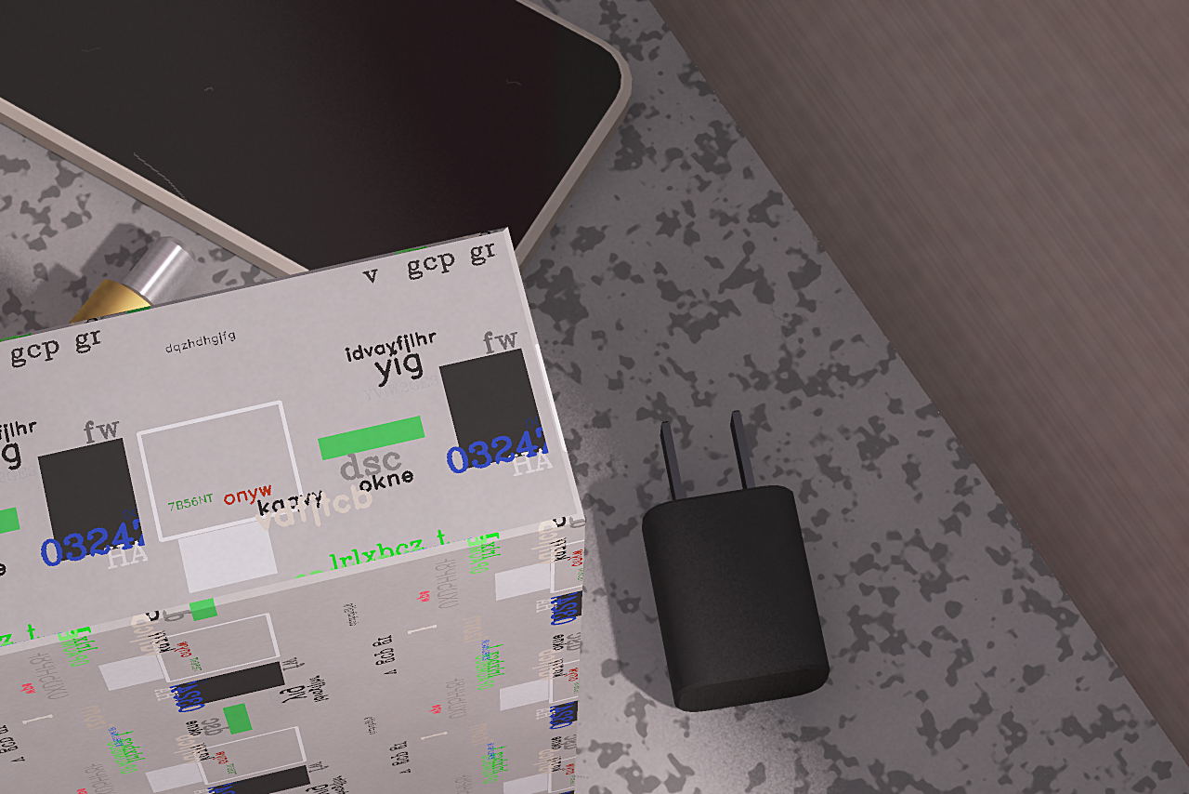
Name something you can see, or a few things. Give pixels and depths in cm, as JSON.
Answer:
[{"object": "plug", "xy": [733, 590], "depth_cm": 54.4}]

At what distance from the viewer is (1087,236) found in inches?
18.55

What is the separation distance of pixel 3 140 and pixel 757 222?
0.14m

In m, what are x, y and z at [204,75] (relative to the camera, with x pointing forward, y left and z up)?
(0.590, 0.072, 0.060)

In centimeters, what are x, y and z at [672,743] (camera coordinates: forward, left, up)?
(55.2, -1.3, -6.0)

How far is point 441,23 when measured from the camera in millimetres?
595

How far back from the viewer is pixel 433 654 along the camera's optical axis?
42.2cm

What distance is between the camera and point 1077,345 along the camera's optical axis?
0.50m

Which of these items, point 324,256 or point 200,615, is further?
point 324,256

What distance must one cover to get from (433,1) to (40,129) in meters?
0.08

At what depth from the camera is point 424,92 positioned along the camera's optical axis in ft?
1.93

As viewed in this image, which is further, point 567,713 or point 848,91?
point 848,91

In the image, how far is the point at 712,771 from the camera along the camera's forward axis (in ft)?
1.81

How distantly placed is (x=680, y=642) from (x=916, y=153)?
0.305 feet

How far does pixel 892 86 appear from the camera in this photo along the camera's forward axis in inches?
20.18

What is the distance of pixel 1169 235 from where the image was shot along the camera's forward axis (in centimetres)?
44.4

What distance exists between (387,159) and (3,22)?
7.7cm

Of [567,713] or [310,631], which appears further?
[567,713]
